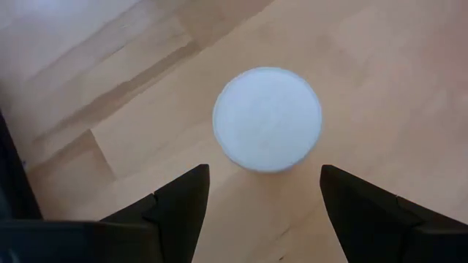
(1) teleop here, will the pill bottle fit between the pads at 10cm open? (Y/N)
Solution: Y
